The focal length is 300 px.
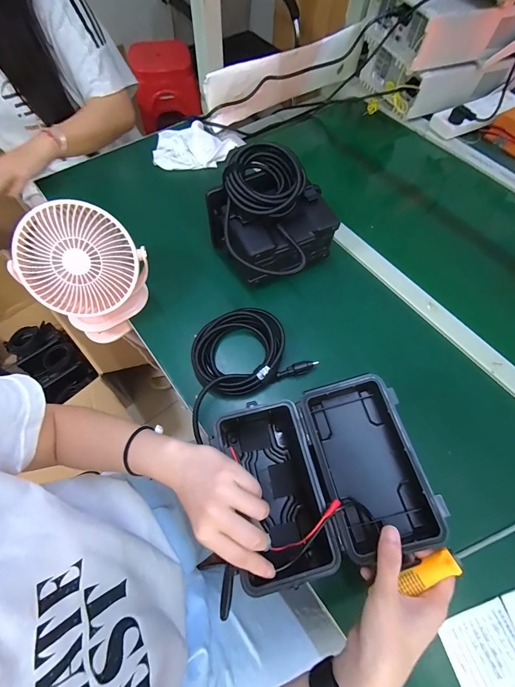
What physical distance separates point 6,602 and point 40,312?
137.9cm

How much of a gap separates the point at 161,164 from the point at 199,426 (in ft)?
1.857

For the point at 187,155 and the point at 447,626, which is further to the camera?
the point at 187,155

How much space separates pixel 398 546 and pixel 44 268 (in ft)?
1.708

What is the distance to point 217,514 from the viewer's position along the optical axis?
0.282 m

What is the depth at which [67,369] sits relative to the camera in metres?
1.062

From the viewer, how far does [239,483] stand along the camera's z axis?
29.6 centimetres

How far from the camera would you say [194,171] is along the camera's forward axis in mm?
660

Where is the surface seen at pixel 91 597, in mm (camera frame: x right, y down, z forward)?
(-143, 219, 260)

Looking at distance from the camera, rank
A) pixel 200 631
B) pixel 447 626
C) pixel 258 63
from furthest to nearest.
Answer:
1. pixel 258 63
2. pixel 200 631
3. pixel 447 626

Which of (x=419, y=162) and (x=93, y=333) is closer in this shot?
(x=93, y=333)

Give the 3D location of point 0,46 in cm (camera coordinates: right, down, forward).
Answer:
(-53.0, -61.2, 61.7)

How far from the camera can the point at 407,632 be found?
0.258 m

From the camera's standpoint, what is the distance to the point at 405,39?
66.7cm

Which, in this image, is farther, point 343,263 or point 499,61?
point 499,61

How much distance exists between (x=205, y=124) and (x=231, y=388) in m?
0.626

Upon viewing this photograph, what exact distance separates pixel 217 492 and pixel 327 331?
0.347m

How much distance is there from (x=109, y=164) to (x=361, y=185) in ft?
2.255

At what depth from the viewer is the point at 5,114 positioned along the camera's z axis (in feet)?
2.308

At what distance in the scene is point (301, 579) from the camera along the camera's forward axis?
0.957 feet

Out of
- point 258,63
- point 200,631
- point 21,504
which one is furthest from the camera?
point 258,63

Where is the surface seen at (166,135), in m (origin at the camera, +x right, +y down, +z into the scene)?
(-0.208, -0.477, 0.688)

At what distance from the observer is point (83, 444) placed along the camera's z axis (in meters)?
0.380
